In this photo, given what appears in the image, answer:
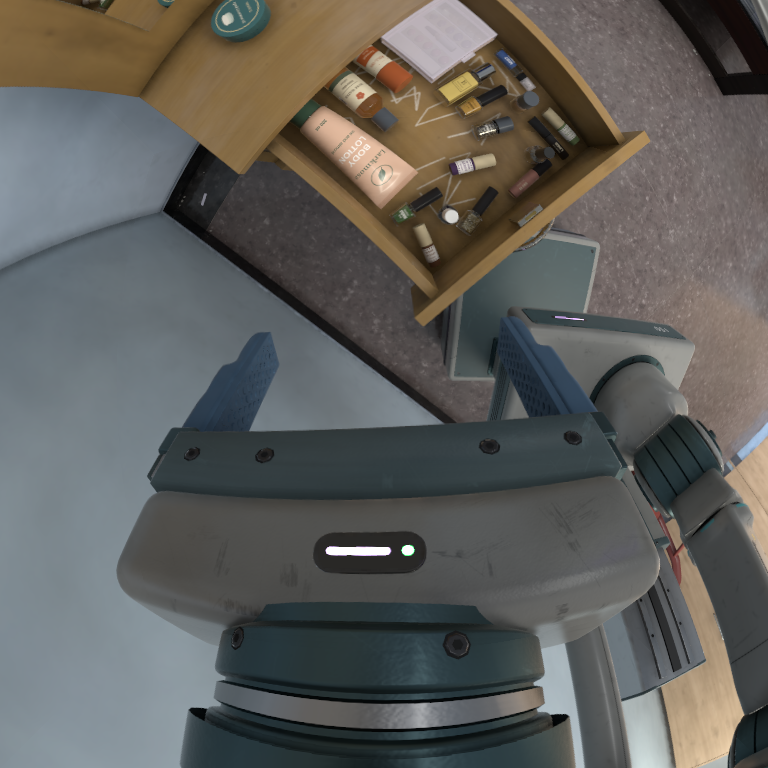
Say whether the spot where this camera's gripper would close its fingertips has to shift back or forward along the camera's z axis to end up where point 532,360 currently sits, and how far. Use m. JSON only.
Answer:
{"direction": "back", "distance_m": 0.042}

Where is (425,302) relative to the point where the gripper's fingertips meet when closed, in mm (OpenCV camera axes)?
(55, -89, 286)

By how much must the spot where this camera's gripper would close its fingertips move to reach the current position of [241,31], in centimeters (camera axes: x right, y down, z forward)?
(-15.4, -35.9, 3.8)

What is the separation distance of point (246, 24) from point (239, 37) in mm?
18

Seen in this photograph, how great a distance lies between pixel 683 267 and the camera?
3.298 ft

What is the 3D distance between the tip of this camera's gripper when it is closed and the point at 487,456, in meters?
0.103

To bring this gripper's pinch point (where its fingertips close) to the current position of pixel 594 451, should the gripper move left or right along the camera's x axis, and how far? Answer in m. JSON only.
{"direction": "right", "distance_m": 0.047}

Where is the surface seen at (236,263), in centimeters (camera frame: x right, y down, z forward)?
(-50.7, -41.5, 104.6)

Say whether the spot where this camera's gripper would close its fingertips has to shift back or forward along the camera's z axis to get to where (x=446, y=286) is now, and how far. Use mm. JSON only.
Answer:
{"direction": "forward", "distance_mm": 265}

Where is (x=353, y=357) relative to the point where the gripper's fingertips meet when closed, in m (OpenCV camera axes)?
(-0.110, -0.074, 1.051)

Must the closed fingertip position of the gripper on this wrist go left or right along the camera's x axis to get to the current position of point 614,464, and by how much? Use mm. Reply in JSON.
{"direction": "right", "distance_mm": 50}

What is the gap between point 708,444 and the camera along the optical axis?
0.272 metres

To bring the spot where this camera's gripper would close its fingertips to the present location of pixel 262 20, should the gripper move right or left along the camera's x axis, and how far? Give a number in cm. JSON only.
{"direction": "left", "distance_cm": 13.3}

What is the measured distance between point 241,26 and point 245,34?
1.2cm

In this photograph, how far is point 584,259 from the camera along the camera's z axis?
82.5 cm

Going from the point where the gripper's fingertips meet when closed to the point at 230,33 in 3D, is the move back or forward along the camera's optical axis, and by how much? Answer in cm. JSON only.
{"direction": "forward", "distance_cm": 3.7}

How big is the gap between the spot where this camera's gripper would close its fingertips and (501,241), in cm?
31.1

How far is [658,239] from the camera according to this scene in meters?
0.963

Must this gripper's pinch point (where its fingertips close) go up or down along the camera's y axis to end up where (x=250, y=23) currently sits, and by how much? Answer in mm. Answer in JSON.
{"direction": "up", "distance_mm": 366}

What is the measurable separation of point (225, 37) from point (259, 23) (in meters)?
0.041
